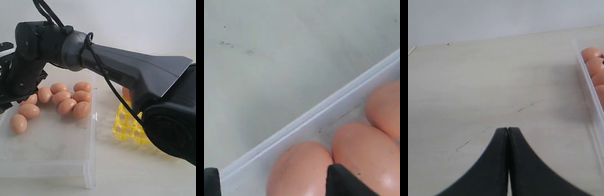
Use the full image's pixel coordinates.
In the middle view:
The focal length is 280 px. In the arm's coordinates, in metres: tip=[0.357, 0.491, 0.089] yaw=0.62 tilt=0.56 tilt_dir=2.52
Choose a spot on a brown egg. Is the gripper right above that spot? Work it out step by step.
Brown egg: at (297, 182)
Going straight down, the gripper lands at: (288, 176)
Gap right in the image ≈ 0.006 m
Gap up in the image ≈ -0.003 m
Image right, in the arm's axes = (cos(yaw), sin(yaw)) = (cos(0.62), sin(0.62)) = (0.814, 0.581)
Image up, in the arm's axes = (-sin(yaw), cos(yaw)) = (-0.581, 0.814)
Move = gap right × image right + gap up × image up = 0.006 × (0.814, 0.581) + (-0.003) × (-0.581, 0.814) = (0.007, 0.001) m
Target = tip + move = (0.357, 0.491) + (0.007, 0.001) = (0.364, 0.492) m
Length of the move = √(0.007² + 0.001²) = 0.007 m
Lined up (within 0.02 m)? 0.007 < 0.02, so yes
